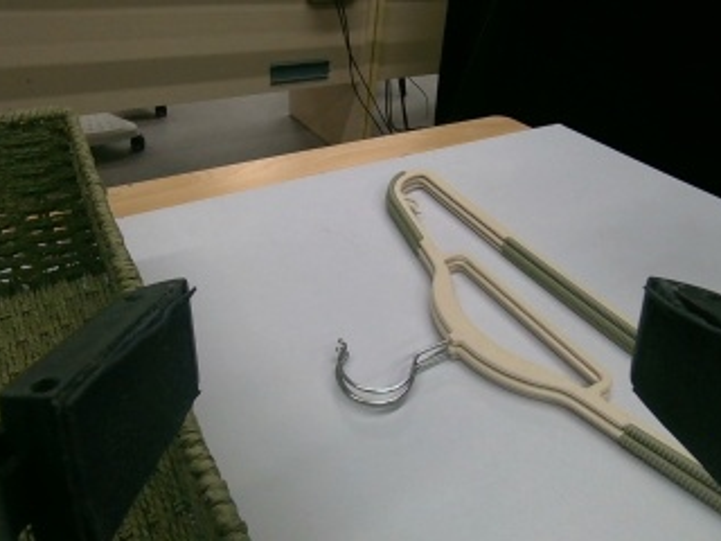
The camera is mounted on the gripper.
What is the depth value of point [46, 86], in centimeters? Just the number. 120.7
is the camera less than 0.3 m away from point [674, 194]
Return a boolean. false
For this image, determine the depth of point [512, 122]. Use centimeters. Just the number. 73.9
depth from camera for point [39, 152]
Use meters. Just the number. 0.300
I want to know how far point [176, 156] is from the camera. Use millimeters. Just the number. 1788
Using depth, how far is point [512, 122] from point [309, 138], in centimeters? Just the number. 139.2
